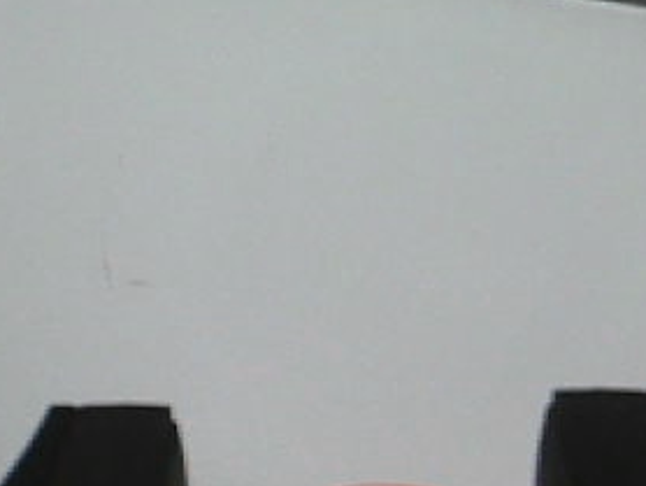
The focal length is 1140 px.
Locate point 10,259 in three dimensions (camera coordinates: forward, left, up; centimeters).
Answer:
(59.0, 16.0, -0.8)

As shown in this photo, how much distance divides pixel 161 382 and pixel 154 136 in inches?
8.06

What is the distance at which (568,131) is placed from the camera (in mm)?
693

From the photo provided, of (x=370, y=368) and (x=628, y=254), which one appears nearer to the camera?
(x=370, y=368)

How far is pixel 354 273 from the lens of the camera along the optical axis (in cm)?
58.5

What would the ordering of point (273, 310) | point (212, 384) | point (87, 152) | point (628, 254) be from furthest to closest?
point (87, 152)
point (628, 254)
point (273, 310)
point (212, 384)

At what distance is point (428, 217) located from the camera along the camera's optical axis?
623 mm

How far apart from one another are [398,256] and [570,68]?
233 mm

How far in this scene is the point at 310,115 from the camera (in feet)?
2.31

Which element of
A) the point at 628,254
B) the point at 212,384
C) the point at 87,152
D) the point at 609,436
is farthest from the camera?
the point at 87,152

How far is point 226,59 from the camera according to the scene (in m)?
0.75

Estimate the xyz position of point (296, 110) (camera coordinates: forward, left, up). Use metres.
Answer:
(0.708, 0.017, 0.082)

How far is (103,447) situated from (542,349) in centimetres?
45.3

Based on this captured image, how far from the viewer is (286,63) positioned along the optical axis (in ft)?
2.46

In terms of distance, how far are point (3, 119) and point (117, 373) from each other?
0.769 ft

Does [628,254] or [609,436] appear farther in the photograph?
[628,254]

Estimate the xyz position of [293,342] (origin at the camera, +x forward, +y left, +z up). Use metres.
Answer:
(0.545, 0.014, -0.047)

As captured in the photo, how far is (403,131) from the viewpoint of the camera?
690 mm

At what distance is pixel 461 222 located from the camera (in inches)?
24.39

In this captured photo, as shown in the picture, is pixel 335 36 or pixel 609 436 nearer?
pixel 609 436

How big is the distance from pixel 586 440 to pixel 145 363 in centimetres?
43.9

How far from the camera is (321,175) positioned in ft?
2.14

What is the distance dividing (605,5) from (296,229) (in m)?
0.34
